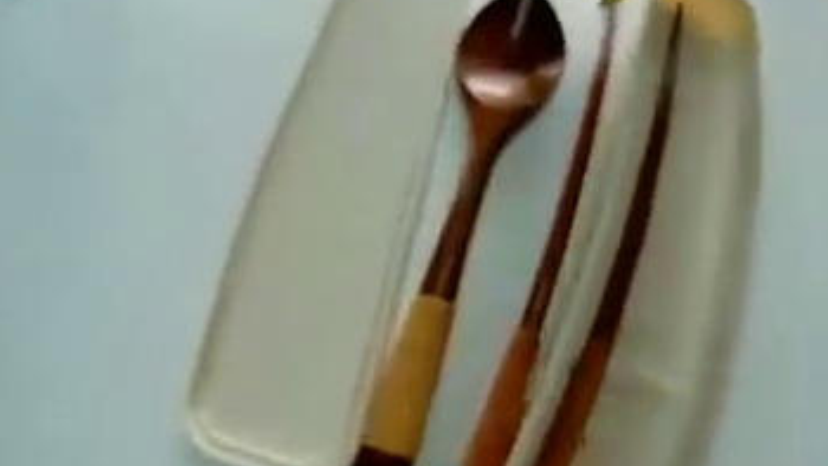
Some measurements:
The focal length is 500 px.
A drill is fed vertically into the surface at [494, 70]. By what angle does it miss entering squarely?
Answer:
11°
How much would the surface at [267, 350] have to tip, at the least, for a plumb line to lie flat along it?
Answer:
90°
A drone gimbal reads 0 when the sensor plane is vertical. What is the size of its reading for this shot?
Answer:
67°
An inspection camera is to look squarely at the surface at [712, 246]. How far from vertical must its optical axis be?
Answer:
0°
